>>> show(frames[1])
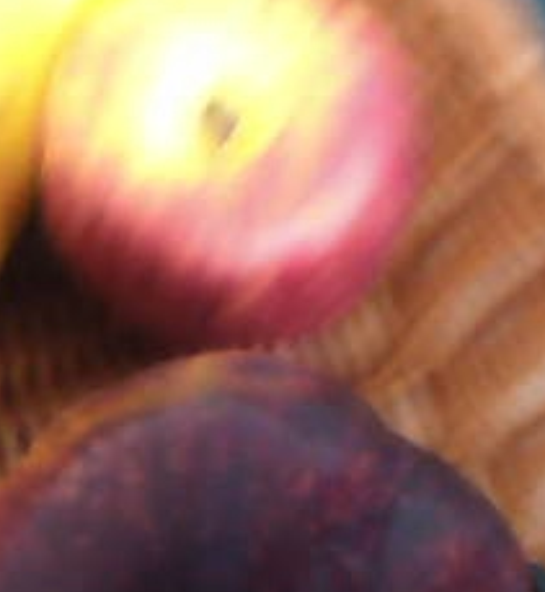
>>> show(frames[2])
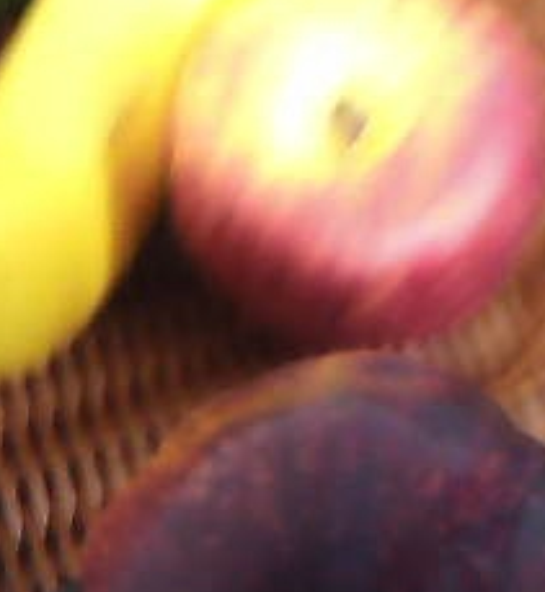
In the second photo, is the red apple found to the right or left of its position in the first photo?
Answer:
right
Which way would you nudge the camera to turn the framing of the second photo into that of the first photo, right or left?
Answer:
right
